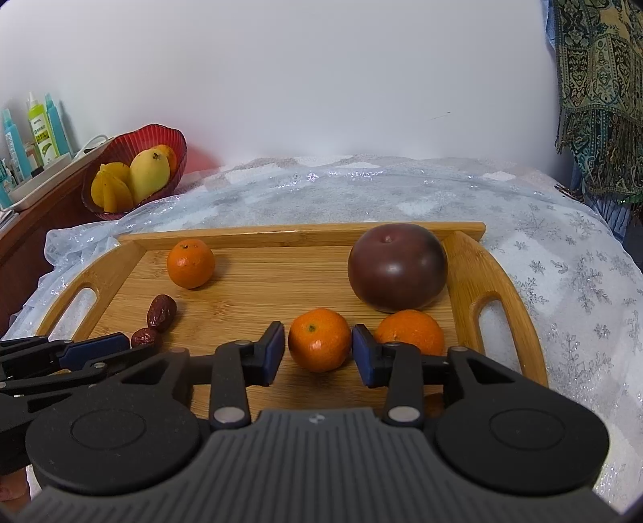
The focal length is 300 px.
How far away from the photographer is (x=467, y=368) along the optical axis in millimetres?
75

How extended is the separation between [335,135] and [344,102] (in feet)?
0.218

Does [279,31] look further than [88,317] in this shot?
Yes

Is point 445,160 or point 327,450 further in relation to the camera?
point 445,160

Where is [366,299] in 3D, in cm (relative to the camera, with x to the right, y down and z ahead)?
(3.1, 2.8, 19.0)

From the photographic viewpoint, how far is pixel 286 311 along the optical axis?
0.208 meters

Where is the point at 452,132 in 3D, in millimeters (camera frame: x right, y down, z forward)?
(246, -229, 478)

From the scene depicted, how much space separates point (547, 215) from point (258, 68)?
1.677 ft

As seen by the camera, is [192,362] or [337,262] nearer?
[192,362]

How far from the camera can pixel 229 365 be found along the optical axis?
0.267 feet

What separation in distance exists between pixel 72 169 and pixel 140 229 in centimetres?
27.9

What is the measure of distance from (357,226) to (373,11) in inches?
15.75

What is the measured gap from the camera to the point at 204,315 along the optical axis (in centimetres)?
21.5

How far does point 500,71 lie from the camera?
38.3cm

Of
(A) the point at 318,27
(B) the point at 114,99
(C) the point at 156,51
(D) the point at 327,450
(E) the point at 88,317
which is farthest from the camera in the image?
(B) the point at 114,99

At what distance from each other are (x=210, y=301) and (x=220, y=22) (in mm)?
497

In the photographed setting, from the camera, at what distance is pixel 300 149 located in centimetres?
55.0

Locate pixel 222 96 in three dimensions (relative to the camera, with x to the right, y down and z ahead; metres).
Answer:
(-0.184, -0.306, 0.495)

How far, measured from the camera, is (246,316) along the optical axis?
20.9 centimetres

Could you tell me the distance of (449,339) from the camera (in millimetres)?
170

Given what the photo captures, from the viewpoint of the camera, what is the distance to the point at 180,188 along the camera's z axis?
491 mm

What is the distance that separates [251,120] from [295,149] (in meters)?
0.105

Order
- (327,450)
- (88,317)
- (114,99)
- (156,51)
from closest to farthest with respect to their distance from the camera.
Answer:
(327,450)
(88,317)
(156,51)
(114,99)
